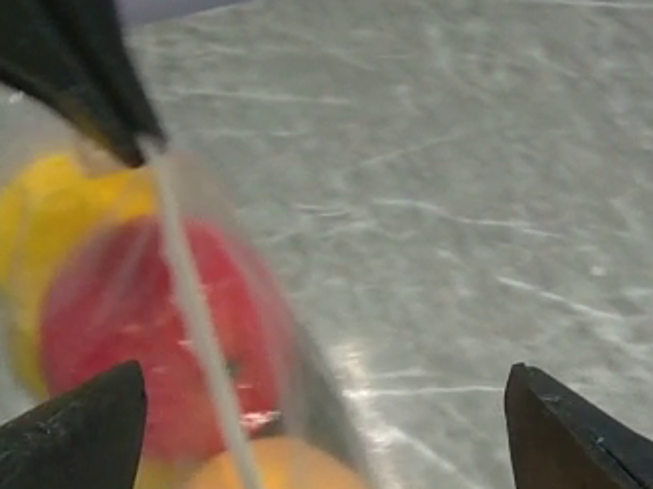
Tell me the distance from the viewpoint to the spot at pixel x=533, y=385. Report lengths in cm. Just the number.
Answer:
13.0
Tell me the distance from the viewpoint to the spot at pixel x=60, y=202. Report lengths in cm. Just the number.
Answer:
26.3
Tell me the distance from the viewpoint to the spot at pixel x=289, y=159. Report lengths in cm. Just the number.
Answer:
57.5
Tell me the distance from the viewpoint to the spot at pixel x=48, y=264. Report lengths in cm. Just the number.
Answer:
25.7
